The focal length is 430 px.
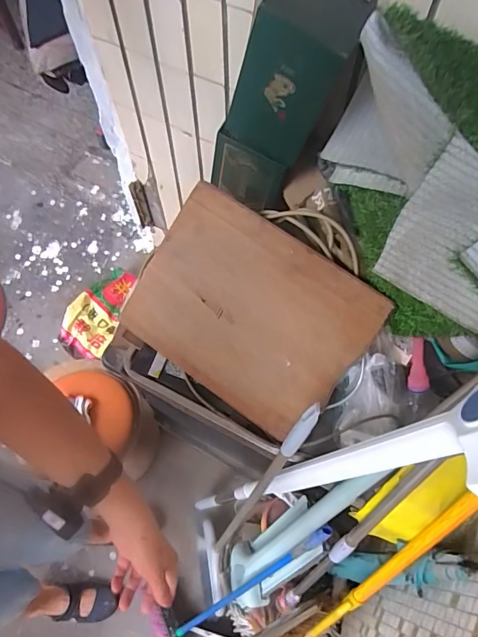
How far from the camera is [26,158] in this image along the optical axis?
5.784 feet

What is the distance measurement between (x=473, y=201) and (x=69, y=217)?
143.7 cm

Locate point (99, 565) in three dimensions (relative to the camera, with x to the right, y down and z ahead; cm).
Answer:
(-39.9, 71.8, 113.6)

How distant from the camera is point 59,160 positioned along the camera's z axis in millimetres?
1761

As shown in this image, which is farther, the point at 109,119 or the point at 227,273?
the point at 109,119

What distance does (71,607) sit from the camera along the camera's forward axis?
41.79 inches

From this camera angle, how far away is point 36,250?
5.336 feet

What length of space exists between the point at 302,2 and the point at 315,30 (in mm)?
54

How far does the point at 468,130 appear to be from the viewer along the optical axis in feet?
1.802

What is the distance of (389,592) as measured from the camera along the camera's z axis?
79.5 centimetres

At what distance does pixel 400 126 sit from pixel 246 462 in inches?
35.44

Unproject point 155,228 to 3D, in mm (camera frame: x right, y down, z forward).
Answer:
(-296, -288, 1566)

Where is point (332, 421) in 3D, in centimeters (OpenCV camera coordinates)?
(15.6, 18.3, 71.3)

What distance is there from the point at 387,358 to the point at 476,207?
252 millimetres

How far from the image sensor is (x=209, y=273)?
2.485ft

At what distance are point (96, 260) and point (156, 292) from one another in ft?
3.045

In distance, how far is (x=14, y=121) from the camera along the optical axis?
188.5cm

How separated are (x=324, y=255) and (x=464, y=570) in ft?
1.670

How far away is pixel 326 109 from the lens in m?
0.771
